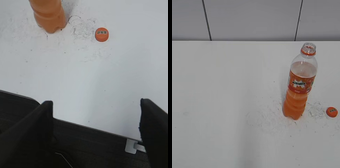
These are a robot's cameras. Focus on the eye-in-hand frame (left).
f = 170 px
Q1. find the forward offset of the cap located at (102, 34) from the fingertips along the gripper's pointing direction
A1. 25.4 centimeters

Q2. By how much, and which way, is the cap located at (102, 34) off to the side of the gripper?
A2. 1.5 centimeters to the right

